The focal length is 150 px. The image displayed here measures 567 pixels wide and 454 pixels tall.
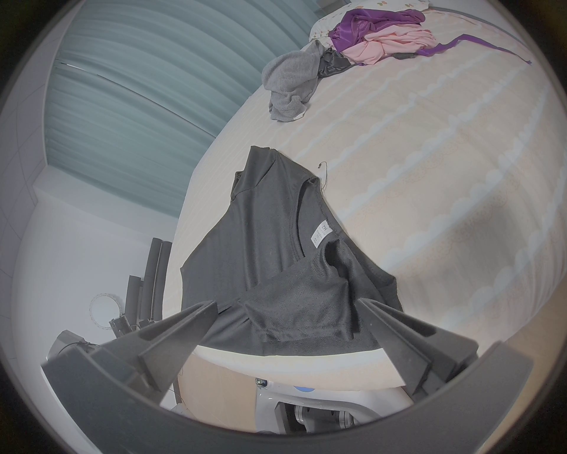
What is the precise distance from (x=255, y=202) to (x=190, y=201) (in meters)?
0.769

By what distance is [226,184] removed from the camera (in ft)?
1.581

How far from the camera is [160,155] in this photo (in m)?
1.372

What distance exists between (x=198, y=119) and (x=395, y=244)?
1799 mm

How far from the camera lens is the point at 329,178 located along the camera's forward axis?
212mm

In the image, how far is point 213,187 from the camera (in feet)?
1.915

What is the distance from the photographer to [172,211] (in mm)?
2177

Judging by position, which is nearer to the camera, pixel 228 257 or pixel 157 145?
pixel 228 257

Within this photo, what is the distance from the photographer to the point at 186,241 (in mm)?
632

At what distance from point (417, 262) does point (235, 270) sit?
0.285 metres

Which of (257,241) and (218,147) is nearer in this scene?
(257,241)

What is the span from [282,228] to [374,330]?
7.40 inches

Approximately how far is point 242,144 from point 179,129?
1.349m

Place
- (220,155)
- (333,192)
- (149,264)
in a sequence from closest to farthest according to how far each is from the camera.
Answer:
(333,192), (220,155), (149,264)

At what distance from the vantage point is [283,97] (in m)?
0.299

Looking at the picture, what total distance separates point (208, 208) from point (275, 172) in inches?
13.91

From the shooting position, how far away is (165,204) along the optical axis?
2017 mm

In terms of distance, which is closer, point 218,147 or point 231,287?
point 231,287

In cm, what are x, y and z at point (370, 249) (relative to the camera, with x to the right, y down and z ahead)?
(9.1, 2.4, 14.7)

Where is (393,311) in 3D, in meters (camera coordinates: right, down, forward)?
(0.057, 0.044, 0.062)

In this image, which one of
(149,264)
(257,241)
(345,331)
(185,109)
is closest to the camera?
(345,331)

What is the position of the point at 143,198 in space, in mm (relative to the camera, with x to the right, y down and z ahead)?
(-2080, -427, 1764)

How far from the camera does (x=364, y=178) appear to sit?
17.4 cm
